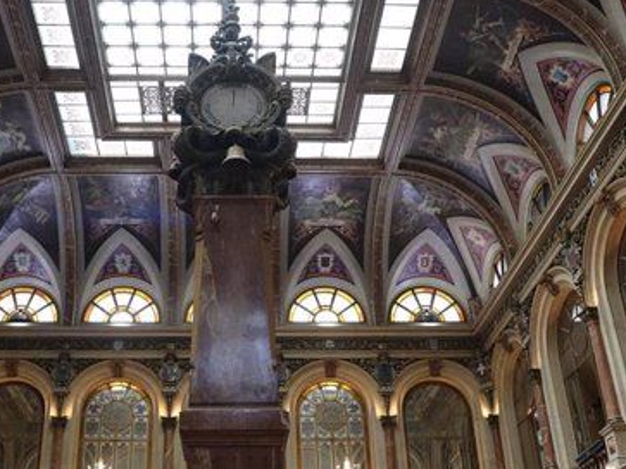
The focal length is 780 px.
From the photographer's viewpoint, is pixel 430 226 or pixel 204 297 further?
pixel 430 226

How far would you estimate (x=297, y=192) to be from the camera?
2428 cm

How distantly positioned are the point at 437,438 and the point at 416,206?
276 inches

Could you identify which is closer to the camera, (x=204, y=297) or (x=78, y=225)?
(x=204, y=297)

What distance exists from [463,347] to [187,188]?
18565mm

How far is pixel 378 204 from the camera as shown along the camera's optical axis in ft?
79.1

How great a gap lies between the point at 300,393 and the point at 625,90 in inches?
504

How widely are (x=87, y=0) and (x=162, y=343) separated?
416 inches

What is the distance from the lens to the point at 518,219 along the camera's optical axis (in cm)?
2115

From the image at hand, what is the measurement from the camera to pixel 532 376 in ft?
64.7

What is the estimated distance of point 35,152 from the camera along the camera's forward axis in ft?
70.5

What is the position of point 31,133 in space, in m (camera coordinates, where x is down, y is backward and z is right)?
(-2.73, -20.73, -7.59)

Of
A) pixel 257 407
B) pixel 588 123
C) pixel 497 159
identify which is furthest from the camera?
pixel 497 159

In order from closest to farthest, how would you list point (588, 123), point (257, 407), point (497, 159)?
point (257, 407) < point (588, 123) < point (497, 159)

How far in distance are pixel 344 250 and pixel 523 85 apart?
8567 mm

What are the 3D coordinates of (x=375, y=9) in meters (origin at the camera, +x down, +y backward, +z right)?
(-4.96, -17.87, 1.33)

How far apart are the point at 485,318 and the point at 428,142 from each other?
5.43 metres

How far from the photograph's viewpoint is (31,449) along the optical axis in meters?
22.2

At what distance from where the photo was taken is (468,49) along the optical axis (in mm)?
18918

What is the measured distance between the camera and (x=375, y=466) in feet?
73.7

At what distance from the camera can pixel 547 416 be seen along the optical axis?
746 inches

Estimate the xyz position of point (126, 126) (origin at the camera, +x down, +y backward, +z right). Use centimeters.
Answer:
(-290, -2095, -503)

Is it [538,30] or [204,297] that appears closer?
[204,297]
